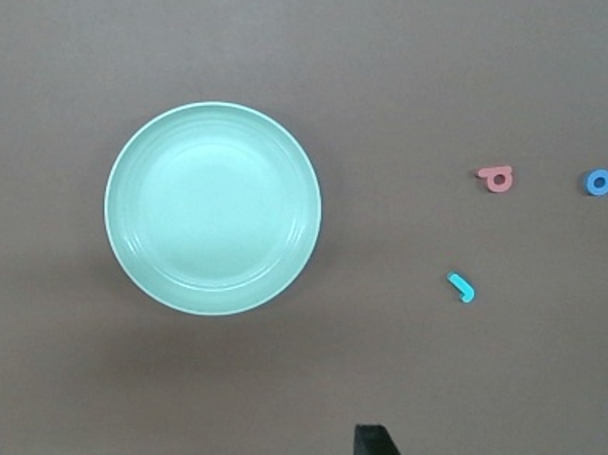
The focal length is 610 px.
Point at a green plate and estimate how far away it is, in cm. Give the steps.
Pixel: (212, 208)
Edges: (105, 208), (321, 208)
Size in pixels = 321 - 105 = 216 px
True size ≈ 19.8 cm
Distance = focal length × true size / size in pixels = 610 × 19.8 / 216 = 55.9 cm
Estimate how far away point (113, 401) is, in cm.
60.6
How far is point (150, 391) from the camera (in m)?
0.605
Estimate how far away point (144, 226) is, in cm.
57.2
